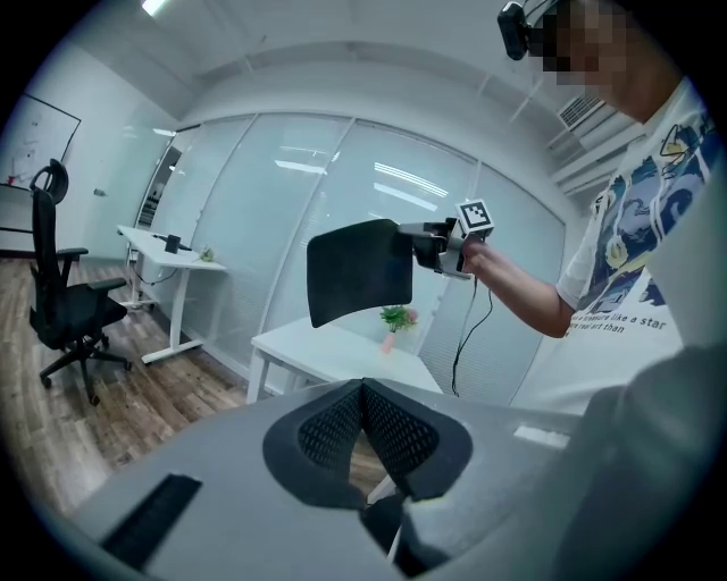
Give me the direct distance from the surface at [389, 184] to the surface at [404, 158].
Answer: I get 29.6cm.
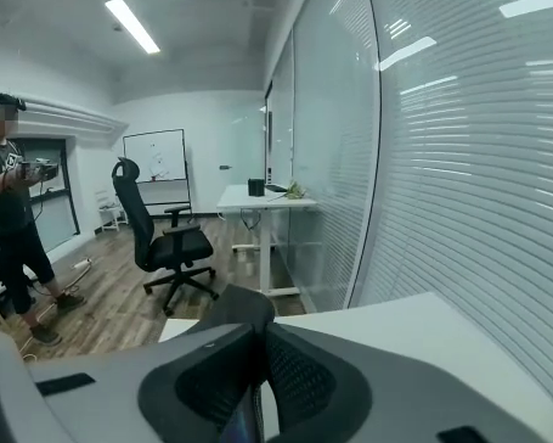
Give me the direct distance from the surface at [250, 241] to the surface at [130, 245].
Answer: I get 190.0cm.
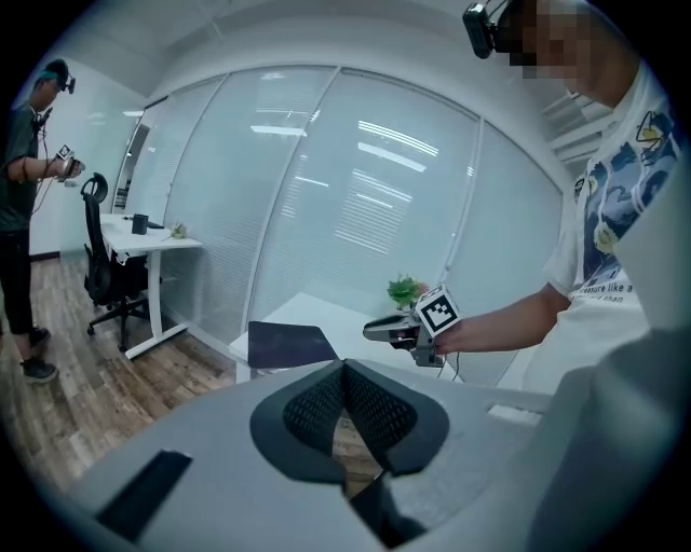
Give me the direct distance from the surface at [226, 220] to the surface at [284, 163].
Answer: I get 55.1cm.
